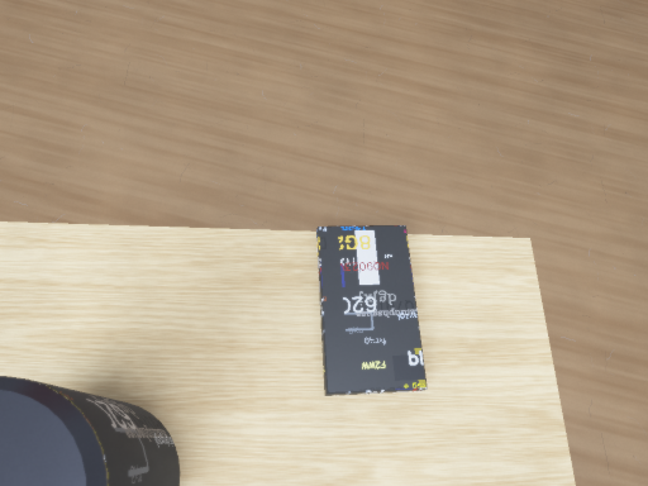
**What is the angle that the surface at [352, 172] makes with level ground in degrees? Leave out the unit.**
0

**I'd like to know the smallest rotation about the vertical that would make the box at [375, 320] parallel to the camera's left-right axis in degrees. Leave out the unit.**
87

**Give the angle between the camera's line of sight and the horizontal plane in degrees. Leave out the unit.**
67

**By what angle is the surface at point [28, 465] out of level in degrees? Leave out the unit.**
0

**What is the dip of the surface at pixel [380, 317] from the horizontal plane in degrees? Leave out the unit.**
0

